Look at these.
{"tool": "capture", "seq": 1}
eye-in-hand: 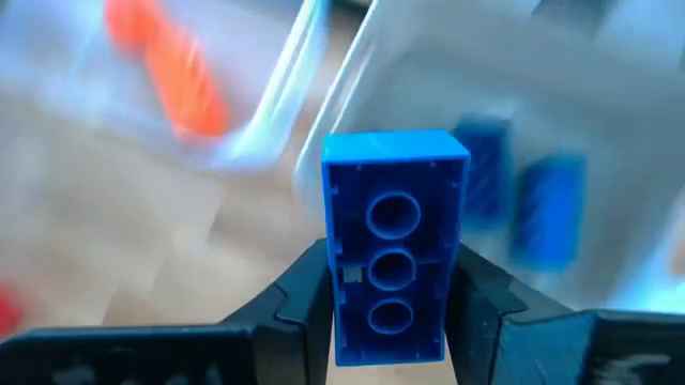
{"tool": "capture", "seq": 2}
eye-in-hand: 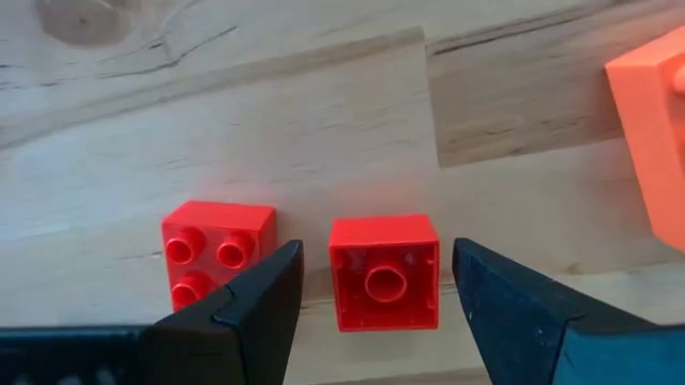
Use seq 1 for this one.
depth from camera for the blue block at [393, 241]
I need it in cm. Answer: approximately 8.4 cm
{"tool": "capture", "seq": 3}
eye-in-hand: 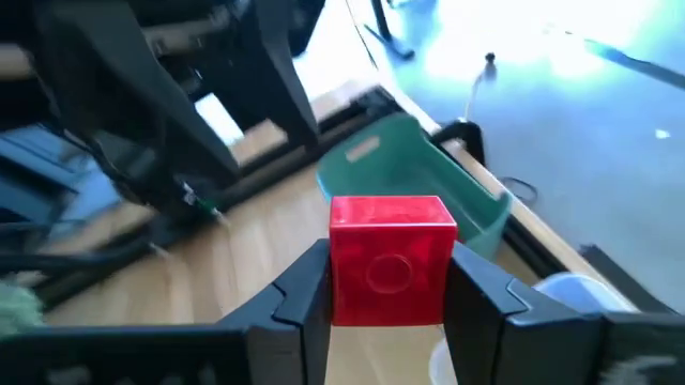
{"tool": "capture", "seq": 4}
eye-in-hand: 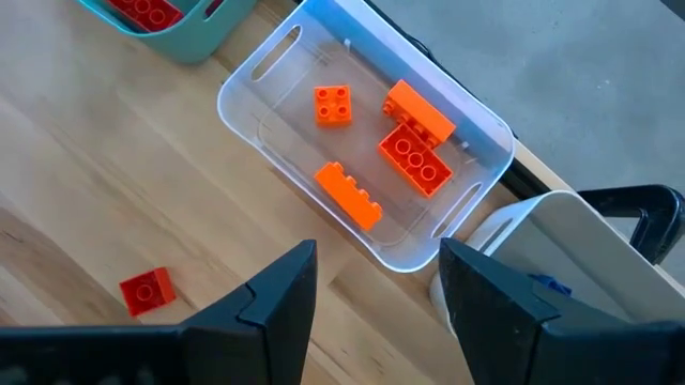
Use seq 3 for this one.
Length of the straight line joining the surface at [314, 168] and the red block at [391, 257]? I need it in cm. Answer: approximately 47.7 cm
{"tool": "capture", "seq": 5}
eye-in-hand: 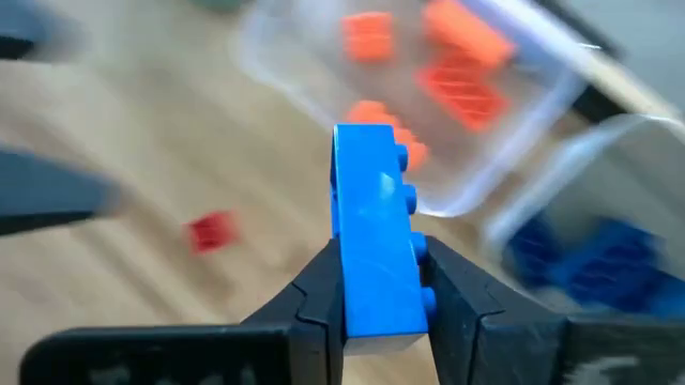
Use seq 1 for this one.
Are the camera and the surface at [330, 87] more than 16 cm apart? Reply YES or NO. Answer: YES
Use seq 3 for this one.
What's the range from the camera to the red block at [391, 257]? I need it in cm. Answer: approximately 8.8 cm
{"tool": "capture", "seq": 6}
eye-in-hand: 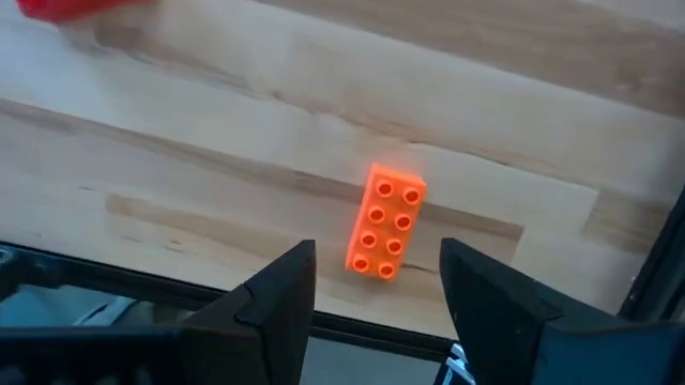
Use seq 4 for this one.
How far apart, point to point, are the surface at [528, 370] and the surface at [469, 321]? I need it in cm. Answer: approximately 2.3 cm
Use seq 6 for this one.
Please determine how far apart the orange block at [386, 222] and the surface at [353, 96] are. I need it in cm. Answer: approximately 7.8 cm
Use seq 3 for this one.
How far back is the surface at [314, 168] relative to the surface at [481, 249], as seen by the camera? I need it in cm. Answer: approximately 23.6 cm
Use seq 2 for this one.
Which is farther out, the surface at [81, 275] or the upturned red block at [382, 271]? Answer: the surface at [81, 275]
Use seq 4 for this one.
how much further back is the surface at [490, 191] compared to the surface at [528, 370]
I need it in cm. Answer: approximately 27.6 cm
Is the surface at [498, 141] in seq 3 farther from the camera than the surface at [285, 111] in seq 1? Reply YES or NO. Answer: YES
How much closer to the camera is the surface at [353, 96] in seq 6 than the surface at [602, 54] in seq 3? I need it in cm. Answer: 149.6 cm
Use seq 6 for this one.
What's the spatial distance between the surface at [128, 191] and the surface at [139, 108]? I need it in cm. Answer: approximately 5.5 cm
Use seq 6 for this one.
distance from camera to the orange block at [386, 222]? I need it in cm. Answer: approximately 20.7 cm
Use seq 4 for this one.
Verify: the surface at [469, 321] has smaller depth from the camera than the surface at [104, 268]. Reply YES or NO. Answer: YES
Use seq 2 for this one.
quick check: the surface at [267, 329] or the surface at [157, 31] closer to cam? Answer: the surface at [267, 329]
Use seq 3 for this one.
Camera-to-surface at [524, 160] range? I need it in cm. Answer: approximately 144.2 cm
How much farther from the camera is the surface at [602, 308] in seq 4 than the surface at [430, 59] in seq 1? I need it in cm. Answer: 8.6 cm
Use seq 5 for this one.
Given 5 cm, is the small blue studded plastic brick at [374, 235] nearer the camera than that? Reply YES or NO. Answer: NO
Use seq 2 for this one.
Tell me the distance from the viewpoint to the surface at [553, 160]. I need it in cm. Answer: approximately 11.5 cm
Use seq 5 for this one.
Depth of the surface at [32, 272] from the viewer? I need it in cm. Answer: approximately 40.4 cm
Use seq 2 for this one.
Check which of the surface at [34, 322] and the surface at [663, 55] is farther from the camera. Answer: the surface at [34, 322]
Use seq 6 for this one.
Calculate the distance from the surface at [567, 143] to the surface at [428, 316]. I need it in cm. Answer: approximately 14.7 cm
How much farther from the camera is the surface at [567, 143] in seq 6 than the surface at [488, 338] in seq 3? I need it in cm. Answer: 15.0 cm
